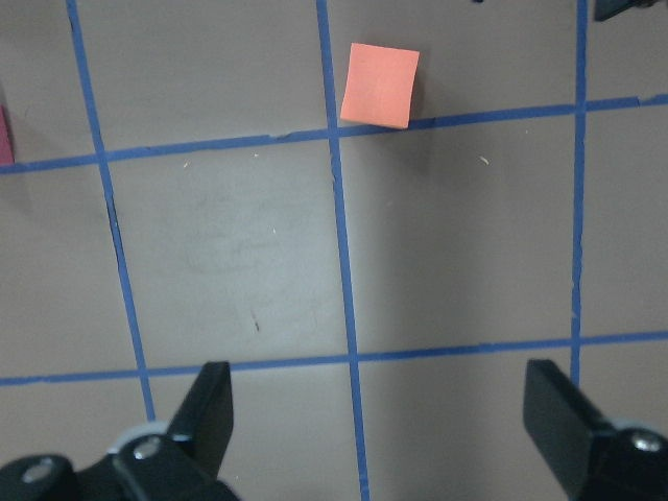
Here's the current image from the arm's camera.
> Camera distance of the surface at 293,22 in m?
0.464 m
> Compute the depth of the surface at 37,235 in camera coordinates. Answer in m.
0.512 m
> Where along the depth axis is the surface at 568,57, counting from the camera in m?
0.461 m
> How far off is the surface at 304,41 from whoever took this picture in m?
0.467 m
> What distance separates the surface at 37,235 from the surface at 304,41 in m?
0.345 m
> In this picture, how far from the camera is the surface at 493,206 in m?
0.487 m
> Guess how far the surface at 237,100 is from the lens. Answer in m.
0.478 m
